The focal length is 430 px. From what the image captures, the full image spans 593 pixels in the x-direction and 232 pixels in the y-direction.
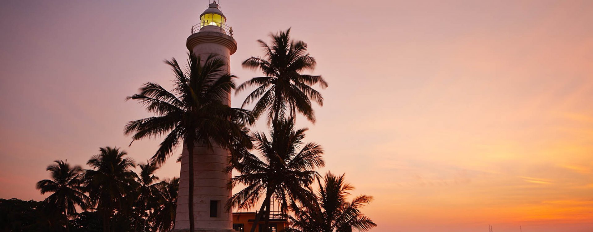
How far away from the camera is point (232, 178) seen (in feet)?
83.5

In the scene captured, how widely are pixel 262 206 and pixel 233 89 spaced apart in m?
7.34

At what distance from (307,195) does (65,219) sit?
3400 cm

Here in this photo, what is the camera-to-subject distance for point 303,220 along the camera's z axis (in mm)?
25578

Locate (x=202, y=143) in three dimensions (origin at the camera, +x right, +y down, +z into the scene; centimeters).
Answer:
(-549, 157, 2523)

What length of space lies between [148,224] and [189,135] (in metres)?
46.4

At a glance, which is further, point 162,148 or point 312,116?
point 312,116

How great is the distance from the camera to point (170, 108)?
75.9 ft

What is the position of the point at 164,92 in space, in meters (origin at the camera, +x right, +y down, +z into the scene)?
(-7.20, -1.29, 23.75)

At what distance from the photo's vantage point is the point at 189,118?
22.5 meters

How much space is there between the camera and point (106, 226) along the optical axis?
44.8 meters

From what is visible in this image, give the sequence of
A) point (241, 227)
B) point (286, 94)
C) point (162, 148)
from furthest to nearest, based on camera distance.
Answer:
point (241, 227), point (286, 94), point (162, 148)

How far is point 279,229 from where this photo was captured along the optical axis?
4231cm

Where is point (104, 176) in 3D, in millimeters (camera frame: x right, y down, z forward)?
(-19047, 5982, 42938)

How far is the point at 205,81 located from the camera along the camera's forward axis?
79.1 feet

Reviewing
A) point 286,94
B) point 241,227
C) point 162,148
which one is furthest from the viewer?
point 241,227

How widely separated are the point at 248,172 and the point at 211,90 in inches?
204

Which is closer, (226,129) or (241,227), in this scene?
(226,129)

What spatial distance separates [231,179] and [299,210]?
4.43 metres

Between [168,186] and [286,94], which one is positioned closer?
[286,94]

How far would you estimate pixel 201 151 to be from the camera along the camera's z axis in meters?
25.3

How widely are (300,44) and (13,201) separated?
5026 centimetres

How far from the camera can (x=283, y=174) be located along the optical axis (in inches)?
981
